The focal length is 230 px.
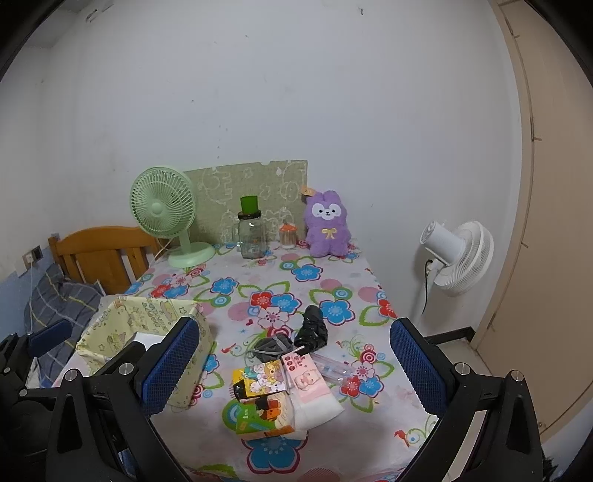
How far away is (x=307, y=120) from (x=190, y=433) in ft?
2.75

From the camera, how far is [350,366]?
1.048 ft

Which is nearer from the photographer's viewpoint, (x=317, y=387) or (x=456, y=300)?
(x=317, y=387)

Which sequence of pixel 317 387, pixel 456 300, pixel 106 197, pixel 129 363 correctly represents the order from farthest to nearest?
pixel 456 300
pixel 106 197
pixel 317 387
pixel 129 363

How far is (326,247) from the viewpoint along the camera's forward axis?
68.1 cm

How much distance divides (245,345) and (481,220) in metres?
1.09

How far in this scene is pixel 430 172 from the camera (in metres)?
0.72

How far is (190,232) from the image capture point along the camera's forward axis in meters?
0.82

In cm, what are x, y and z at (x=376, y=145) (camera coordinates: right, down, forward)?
(28.3, -37.3, 68.9)

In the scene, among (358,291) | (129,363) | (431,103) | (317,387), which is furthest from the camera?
(431,103)

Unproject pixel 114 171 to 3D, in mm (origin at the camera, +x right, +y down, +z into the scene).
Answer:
(-757, -347, 690)

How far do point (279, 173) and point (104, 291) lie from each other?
1066mm

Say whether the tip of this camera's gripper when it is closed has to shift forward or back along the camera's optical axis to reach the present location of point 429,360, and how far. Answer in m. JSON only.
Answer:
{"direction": "back", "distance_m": 0.059}

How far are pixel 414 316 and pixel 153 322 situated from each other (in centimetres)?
109.9

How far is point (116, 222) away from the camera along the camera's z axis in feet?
2.57

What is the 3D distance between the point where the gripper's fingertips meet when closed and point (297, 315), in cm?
34.1

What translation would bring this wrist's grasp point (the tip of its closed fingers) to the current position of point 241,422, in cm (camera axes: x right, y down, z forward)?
(-6.7, 17.4, 9.4)

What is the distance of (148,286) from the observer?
57.0 cm

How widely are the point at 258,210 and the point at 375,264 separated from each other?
515 millimetres

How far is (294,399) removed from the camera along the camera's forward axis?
0.26 meters

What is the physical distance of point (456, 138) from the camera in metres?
0.65

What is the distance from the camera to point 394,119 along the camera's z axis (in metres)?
0.64

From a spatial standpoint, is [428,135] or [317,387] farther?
[428,135]

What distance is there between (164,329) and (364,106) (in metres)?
0.84

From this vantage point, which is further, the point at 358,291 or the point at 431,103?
the point at 431,103

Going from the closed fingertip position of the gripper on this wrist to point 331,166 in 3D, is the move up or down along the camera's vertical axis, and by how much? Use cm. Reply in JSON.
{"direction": "up", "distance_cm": 33.1}

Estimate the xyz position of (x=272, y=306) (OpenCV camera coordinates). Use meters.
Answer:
(-0.048, 0.114, 0.490)
